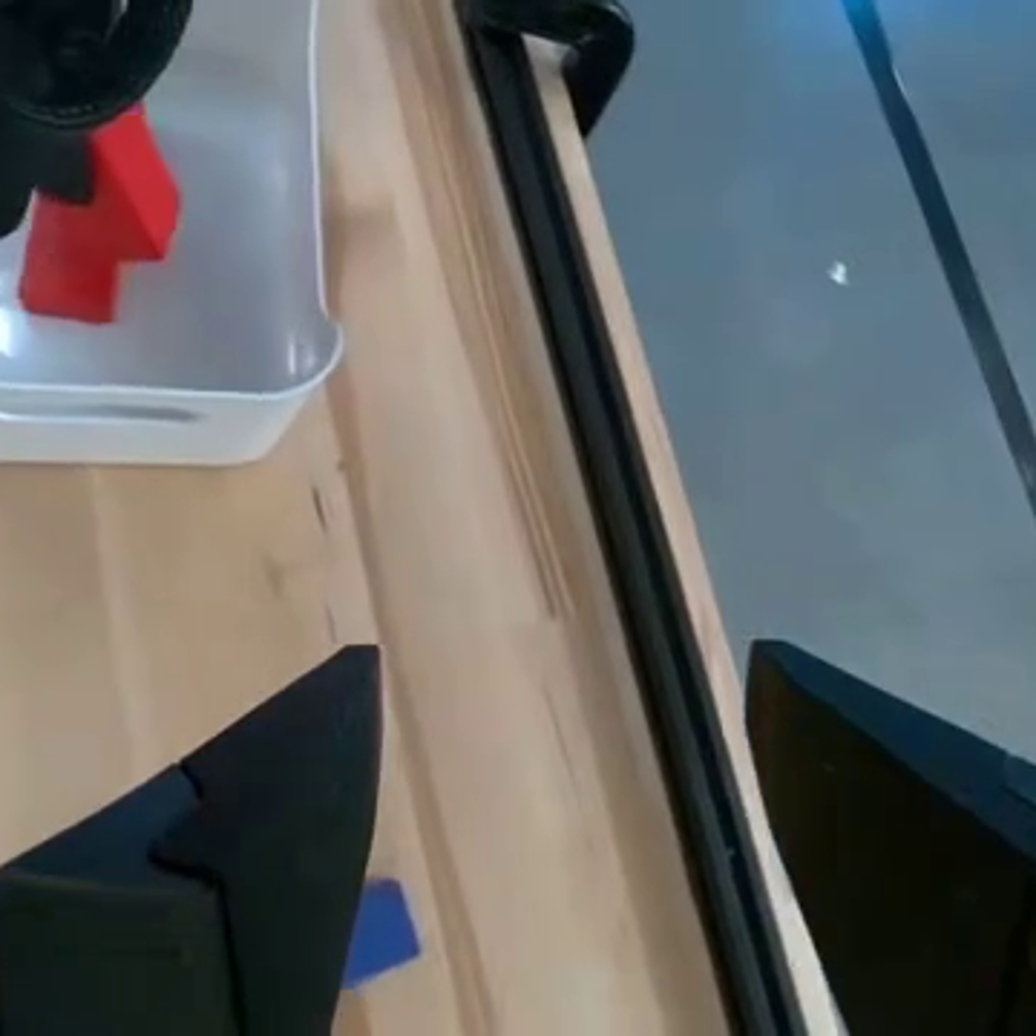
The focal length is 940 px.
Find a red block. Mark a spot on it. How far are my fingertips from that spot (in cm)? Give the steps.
Where the fingertips would meet: pixel (579, 680), depth ≈ 10.9 cm
Red block: pixel (113, 231), depth ≈ 32.3 cm
Forward = object depth - fingertip depth = 32.3 - 10.9 = 21.4 cm
Right of the fingertips ≈ -14.1 cm
Down from the fingertips ≈ -11.9 cm
Distance = sqrt(forward^2 + right^2 + down^2) = sqrt(21.4^2 + (-14.1)^2 + (-11.9)^2) = 28.3 cm
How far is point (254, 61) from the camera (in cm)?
36.4
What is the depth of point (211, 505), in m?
0.333
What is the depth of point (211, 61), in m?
0.364
